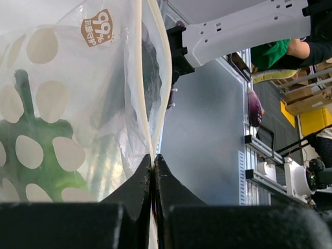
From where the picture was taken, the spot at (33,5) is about 433 millimetres away.
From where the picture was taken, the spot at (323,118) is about 4072 millimetres away.
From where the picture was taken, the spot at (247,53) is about 1111 millimetres away.
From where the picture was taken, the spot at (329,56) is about 1546 millimetres away.
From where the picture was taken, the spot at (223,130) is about 795 millimetres away.
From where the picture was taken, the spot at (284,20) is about 381 millimetres away.
